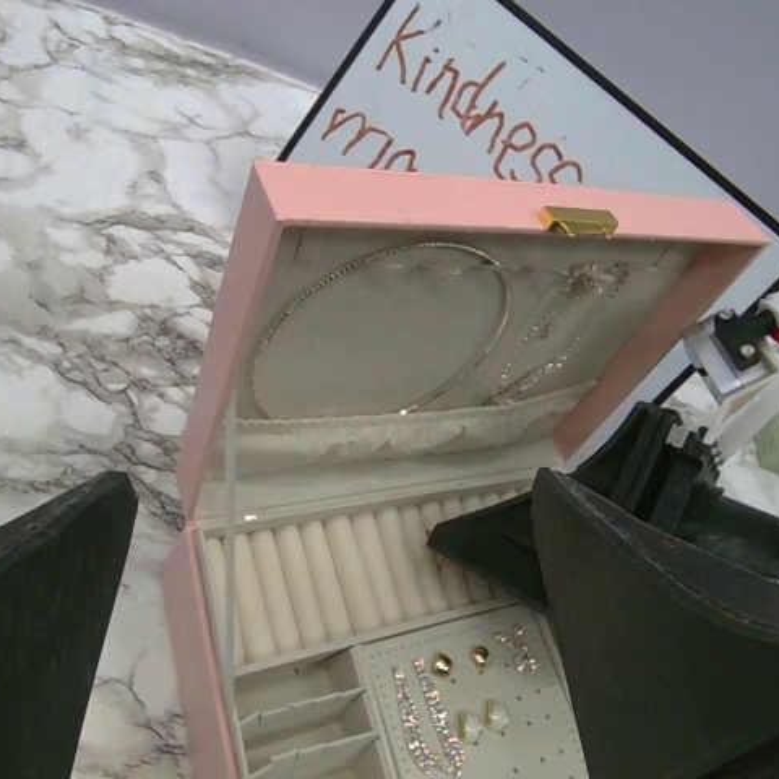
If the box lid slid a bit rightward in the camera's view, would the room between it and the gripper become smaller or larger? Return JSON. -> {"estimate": "larger"}
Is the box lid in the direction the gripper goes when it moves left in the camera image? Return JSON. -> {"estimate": "no"}
